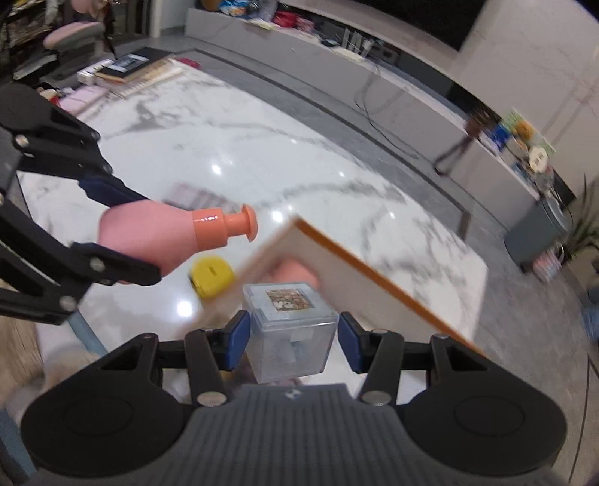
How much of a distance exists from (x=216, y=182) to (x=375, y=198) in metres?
0.301

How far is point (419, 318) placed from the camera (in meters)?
0.292

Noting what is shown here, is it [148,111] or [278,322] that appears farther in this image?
[148,111]

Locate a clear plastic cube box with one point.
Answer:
(290, 329)

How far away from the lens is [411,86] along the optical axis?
4.617 feet

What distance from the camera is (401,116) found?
1.444 meters

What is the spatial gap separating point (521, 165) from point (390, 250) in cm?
150.1

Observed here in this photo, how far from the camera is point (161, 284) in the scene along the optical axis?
13.17 inches

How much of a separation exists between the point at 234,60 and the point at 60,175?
6.984ft

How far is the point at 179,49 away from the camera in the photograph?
168.3cm

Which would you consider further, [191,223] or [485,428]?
[191,223]

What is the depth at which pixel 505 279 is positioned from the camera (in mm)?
1157

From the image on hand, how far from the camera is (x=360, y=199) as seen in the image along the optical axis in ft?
1.692

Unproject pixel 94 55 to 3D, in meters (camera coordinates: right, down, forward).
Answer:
(-1.441, -1.409, 1.222)

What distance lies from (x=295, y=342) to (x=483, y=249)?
1.462m

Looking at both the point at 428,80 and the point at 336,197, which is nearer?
the point at 336,197

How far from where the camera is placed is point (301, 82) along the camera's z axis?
167.0 cm

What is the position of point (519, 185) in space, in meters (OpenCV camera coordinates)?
(1.293, -0.388, 1.201)
